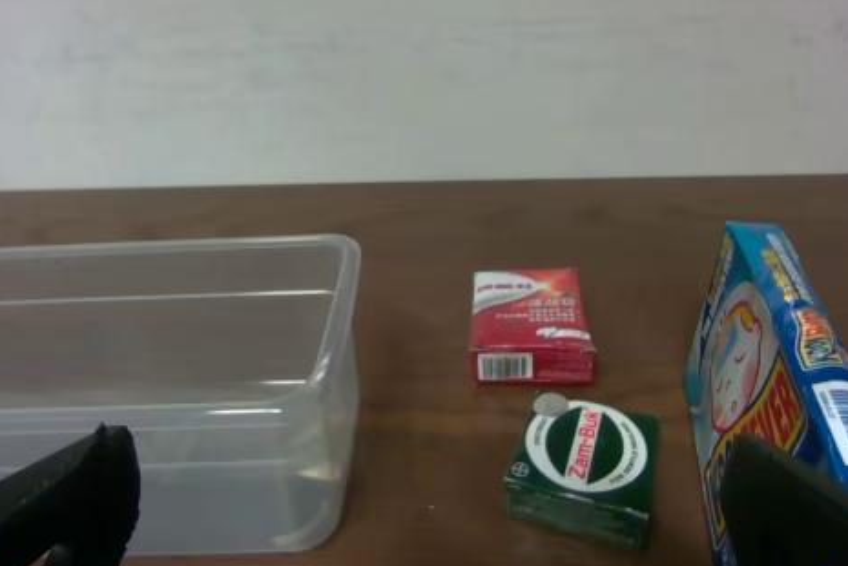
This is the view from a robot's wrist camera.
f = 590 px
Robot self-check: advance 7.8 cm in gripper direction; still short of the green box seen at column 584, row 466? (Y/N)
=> Y
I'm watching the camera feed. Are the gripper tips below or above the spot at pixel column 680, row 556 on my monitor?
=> above
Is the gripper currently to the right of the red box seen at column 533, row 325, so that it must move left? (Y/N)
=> N
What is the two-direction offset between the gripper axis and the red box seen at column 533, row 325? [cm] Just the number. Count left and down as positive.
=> -5.9, 10.4
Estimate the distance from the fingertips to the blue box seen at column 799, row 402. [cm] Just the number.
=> 16.4
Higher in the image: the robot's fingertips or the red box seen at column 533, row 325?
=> the red box seen at column 533, row 325
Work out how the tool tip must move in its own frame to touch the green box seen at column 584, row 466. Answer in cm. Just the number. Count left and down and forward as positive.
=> -6.9, 12.2, 13.2
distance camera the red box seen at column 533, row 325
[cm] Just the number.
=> 34.2
